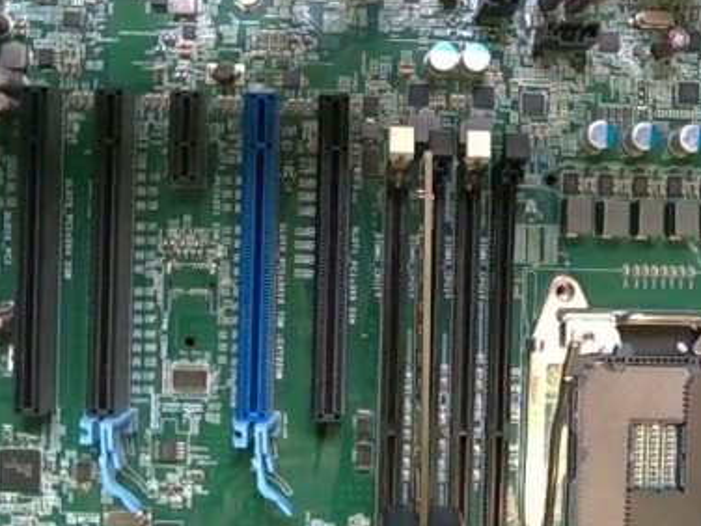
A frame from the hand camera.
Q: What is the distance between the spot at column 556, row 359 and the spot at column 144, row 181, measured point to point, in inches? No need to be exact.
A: Roughly 5 in
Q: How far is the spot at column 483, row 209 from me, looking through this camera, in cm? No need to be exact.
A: Roughly 21 cm
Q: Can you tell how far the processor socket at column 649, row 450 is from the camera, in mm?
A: Roughly 215 mm
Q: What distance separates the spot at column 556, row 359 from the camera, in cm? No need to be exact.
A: Roughly 21 cm
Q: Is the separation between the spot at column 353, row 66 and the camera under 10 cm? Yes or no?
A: No
